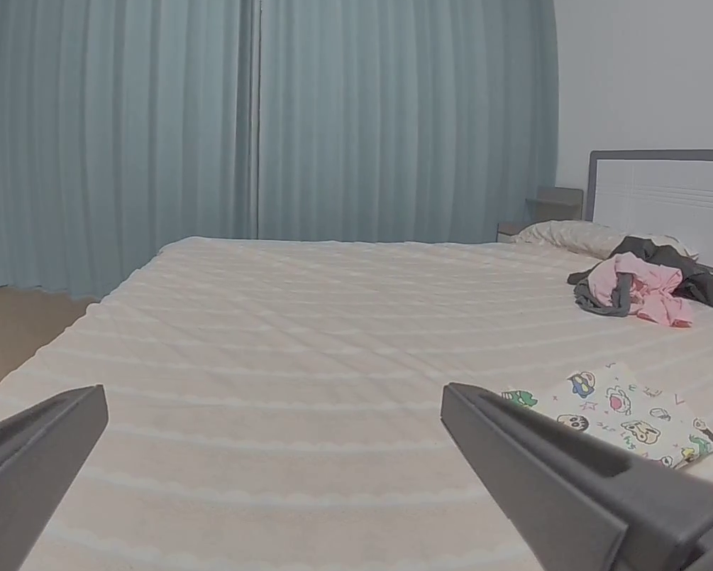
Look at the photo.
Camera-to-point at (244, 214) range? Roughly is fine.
1.69 metres from the camera.
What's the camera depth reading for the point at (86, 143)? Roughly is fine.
About 1.39 metres.
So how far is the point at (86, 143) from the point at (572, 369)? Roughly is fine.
roughly 2.02 metres
